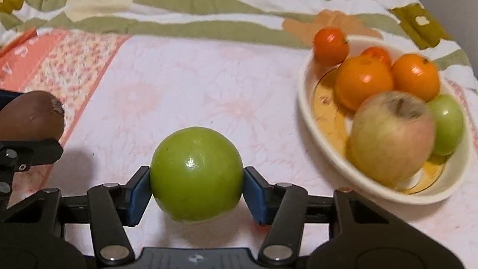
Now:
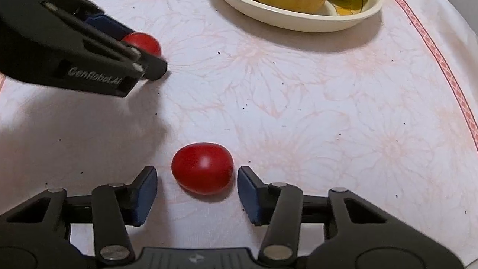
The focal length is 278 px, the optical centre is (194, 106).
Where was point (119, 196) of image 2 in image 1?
on the gripper
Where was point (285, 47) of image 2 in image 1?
hidden
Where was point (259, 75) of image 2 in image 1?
hidden
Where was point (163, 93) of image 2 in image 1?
hidden
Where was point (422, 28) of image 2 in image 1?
out of view
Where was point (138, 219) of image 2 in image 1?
on the gripper
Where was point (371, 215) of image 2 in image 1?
on the gripper
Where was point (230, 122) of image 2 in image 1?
out of view
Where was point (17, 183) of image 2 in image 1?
out of view
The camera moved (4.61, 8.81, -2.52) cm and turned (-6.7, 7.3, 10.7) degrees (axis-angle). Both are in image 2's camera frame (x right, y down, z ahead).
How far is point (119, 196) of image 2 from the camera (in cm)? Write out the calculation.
Same point in image 1: it moves with the camera, so can't triangulate
Estimated depth ≈ 9.8 cm
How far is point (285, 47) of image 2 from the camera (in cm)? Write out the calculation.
Same point in image 1: hidden, so can't triangulate
Estimated depth ≈ 22.4 cm
